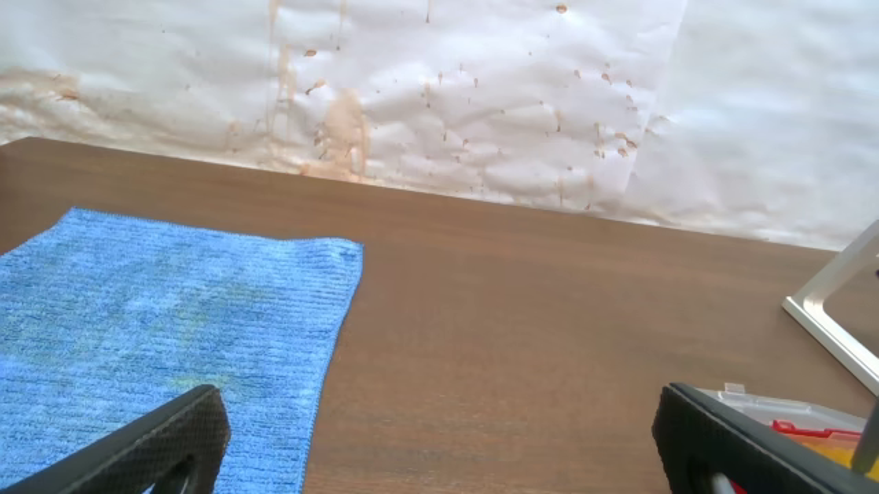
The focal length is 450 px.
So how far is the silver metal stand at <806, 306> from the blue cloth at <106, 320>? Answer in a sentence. The blue cloth at <106, 320> lies at a distance from the silver metal stand at <806, 306> of about 64.6 centimeters.
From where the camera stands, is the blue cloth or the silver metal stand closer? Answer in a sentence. Of the blue cloth and the silver metal stand, the lower depth value goes to the blue cloth.
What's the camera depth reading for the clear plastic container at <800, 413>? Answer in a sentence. Seen from the camera, the clear plastic container at <800, 413> lies at a depth of 34.0 centimeters.
